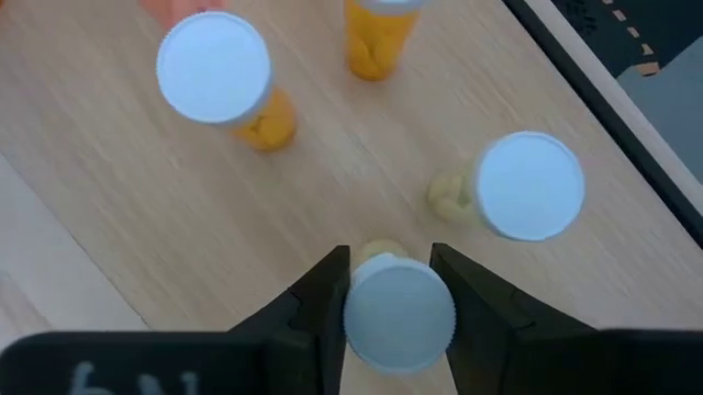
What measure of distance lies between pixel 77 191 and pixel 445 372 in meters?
0.167

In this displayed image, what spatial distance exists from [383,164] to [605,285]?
10.5 cm

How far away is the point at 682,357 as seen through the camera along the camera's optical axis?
35 mm

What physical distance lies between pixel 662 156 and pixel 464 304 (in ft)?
0.438

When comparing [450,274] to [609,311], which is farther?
[609,311]

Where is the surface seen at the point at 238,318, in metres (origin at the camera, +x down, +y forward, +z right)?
(0.048, 0.144, -0.048)

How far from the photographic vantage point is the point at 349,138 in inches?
5.72

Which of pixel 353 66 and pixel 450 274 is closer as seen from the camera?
pixel 450 274

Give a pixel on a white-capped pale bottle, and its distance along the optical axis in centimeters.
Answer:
(398, 311), 8.0 centimeters

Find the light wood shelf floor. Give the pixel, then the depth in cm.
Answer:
(99, 198), 14.3 cm

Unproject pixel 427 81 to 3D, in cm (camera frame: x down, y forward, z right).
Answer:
(-4.8, 14.6, 2.9)

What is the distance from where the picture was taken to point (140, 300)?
0.143 meters

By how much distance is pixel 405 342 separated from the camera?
81 mm

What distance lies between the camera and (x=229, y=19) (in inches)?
3.27

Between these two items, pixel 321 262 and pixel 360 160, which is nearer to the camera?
pixel 321 262

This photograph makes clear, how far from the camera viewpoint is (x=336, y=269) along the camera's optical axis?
3.51 inches

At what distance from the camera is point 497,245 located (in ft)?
0.479

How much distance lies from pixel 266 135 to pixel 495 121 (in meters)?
0.092

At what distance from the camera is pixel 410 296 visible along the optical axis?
80mm
